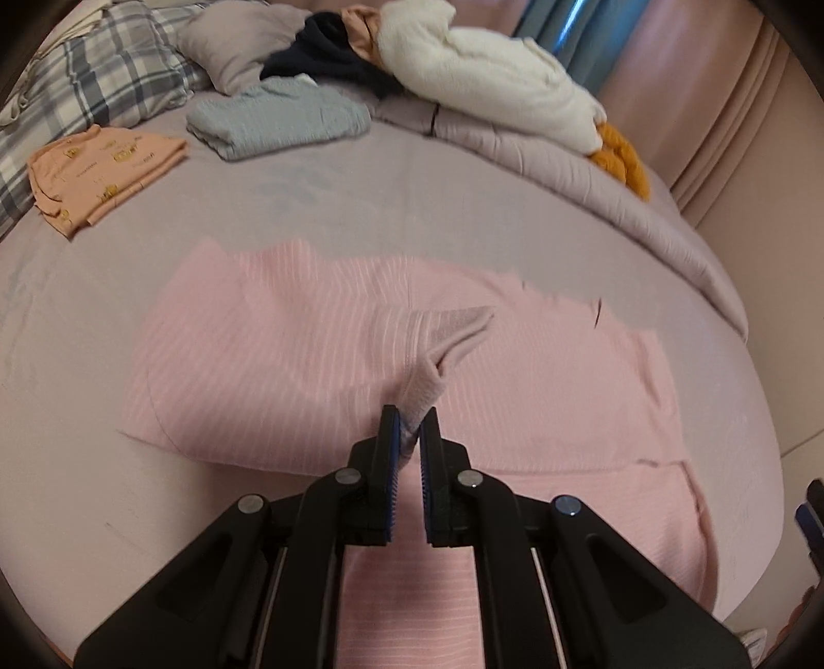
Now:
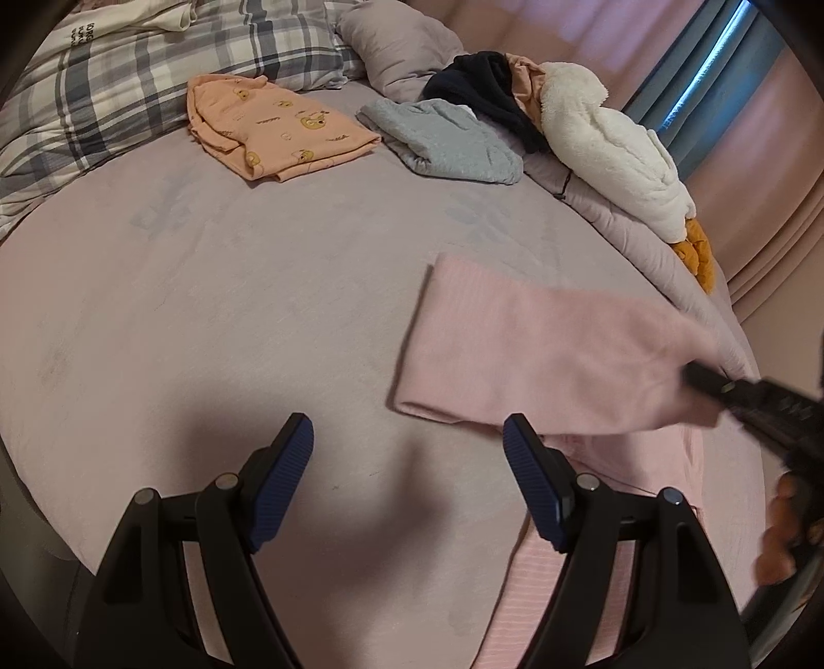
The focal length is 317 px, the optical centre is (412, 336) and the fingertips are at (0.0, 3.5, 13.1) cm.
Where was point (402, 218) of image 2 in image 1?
[192, 219]
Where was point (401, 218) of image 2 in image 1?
[192, 219]
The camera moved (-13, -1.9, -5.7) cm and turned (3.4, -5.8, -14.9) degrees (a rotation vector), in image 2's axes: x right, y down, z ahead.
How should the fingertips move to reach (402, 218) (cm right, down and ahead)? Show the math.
Same point in image 1: (192, 219)
Lens distortion: too large to triangulate
Depth ≈ 29.8 cm
Right of the camera ≈ -1.0 cm
Down from the camera ≈ -11.6 cm
Offset = (right, down, depth) - fingertips = (-1.0, -11.6, 29.8) - (0.0, 3.5, 13.1) = (-1.0, -15.1, 16.7) cm
Between the fingers? no
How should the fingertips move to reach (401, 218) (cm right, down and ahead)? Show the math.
Same point in image 1: (192, 219)
Lens distortion: too large to triangulate
Depth ≈ 29.8 cm
Right of the camera ≈ -1.1 cm
Down from the camera ≈ -11.6 cm
Offset = (right, down, depth) - fingertips = (-1.1, -11.6, 29.8) - (0.0, 3.5, 13.1) = (-1.1, -15.1, 16.7) cm
Between the fingers? no
